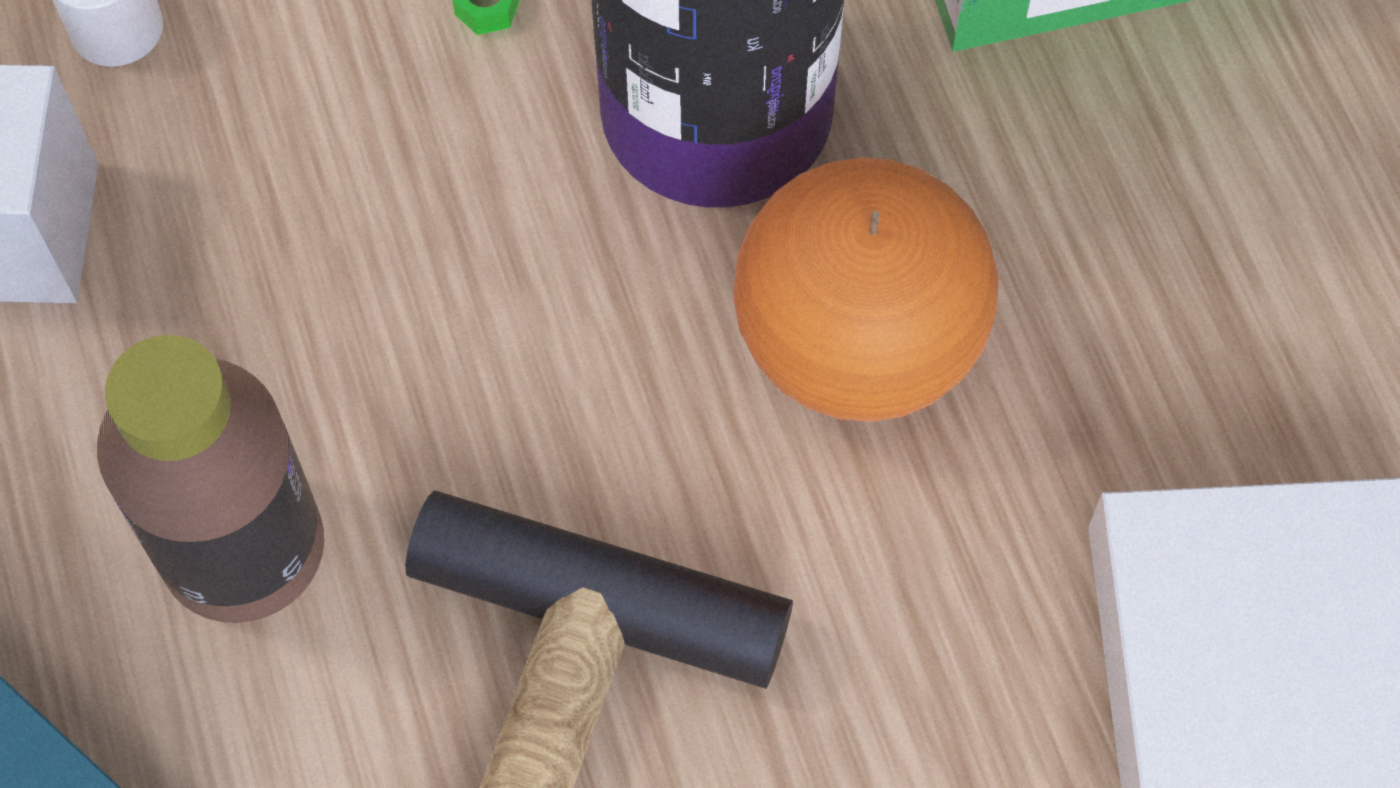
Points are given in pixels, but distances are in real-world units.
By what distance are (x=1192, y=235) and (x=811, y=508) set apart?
0.504ft

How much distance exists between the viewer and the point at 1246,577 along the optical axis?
68.4 centimetres

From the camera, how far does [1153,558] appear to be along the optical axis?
686mm

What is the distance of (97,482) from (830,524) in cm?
22.2

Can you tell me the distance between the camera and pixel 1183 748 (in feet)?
2.176

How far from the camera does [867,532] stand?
28.39 inches

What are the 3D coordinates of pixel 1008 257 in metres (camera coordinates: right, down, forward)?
(0.097, -0.043, 0.759)

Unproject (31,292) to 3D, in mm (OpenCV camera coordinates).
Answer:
(-207, -31, 746)

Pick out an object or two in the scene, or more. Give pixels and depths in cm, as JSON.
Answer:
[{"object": "bottle", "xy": [208, 480], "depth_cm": 63.1}]

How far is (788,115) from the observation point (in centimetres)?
72.7

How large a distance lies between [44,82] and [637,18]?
182 millimetres

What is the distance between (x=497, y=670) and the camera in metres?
0.703

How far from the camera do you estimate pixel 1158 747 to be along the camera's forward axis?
663mm

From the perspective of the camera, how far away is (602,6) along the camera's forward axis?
0.698 meters

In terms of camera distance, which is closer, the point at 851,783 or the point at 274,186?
the point at 851,783

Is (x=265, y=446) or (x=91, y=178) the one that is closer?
(x=265, y=446)

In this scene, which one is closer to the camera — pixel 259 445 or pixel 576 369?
pixel 259 445

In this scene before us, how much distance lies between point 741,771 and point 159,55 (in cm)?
30.7
